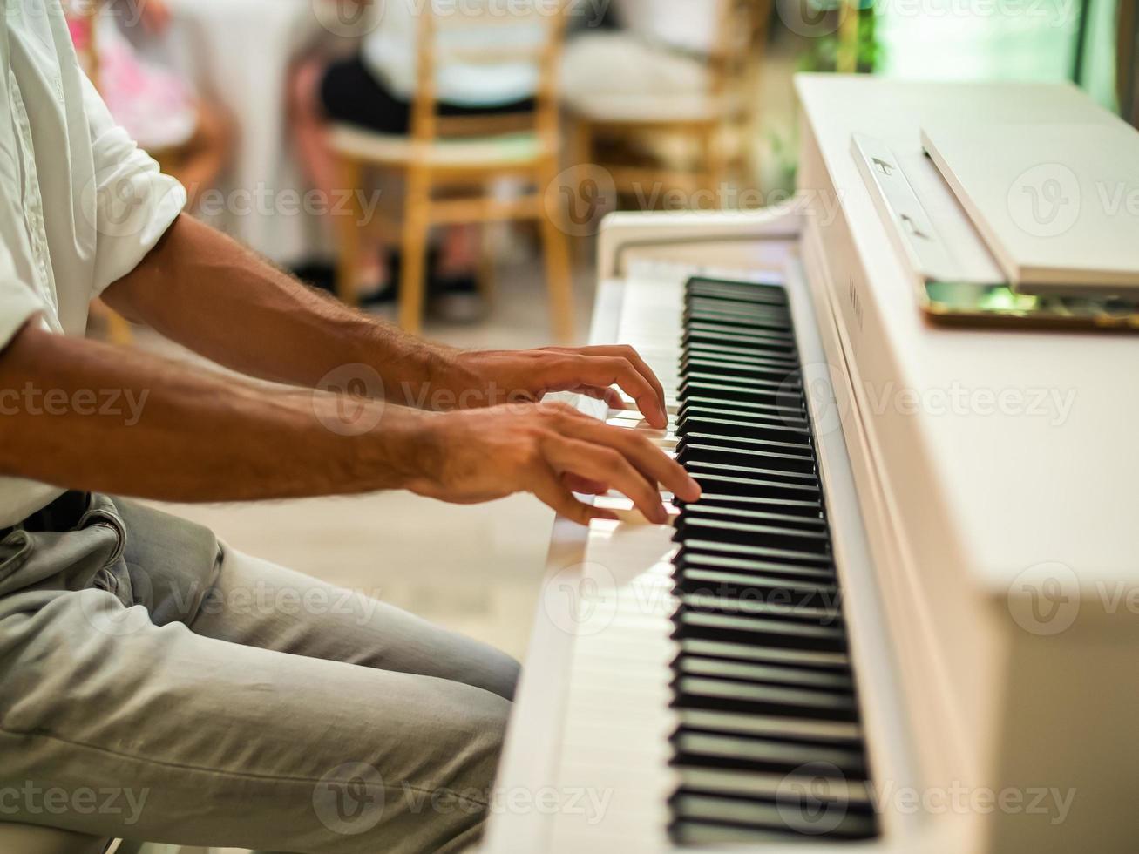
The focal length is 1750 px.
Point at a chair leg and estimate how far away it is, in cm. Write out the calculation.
Position in the image: (557, 267)
Endpoints: (548, 166), (566, 342)
Span in the image = √((566 - 548)² + (342 - 166)²) = 177 px
Physical span ≈ 37.0 cm
Depth = focal length × physical span / span in the image = 1750 × 37.0 / 177 = 365.8 cm
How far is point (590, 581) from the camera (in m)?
1.392
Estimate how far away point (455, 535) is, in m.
2.904
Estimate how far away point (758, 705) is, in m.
1.271
